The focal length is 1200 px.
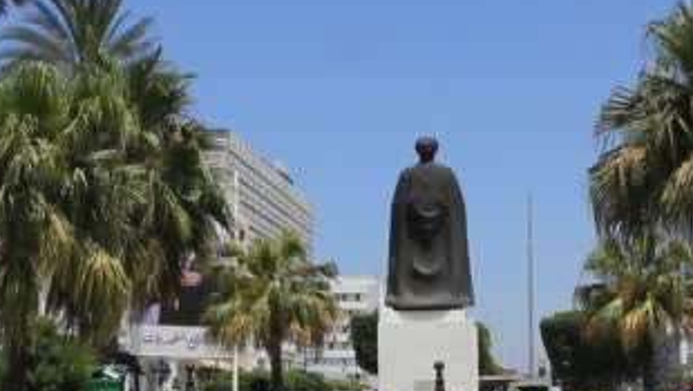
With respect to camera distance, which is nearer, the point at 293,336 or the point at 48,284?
the point at 48,284

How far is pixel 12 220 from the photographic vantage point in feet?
68.6

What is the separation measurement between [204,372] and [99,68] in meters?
50.8

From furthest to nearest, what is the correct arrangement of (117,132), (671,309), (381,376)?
(671,309) → (117,132) → (381,376)

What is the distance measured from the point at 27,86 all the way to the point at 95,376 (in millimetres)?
8011

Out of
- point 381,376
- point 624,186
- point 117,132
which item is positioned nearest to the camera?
point 624,186

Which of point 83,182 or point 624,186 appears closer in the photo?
point 624,186

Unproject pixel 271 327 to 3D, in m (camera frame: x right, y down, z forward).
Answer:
(-2.72, 4.77, 43.41)

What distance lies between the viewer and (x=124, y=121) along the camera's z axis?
2412 centimetres

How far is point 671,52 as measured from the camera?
54.9ft

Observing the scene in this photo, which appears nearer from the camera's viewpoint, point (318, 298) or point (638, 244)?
point (638, 244)

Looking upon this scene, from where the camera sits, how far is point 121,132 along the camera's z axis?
79.2ft

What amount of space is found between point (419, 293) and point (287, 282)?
24.2 m

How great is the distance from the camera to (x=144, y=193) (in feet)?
83.2

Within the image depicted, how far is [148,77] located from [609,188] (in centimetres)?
1424

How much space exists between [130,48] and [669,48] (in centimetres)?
1875

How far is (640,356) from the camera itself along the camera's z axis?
5878 centimetres

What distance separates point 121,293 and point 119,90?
5071 millimetres

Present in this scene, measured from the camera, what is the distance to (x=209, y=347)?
52.5 m

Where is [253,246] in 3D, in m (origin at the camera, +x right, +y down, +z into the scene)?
(-3.47, 1.92, 44.61)

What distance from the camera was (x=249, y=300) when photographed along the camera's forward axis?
43691 millimetres

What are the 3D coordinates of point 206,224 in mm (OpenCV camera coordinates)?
(-3408, 710, 29048)

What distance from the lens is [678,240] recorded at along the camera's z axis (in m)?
16.7
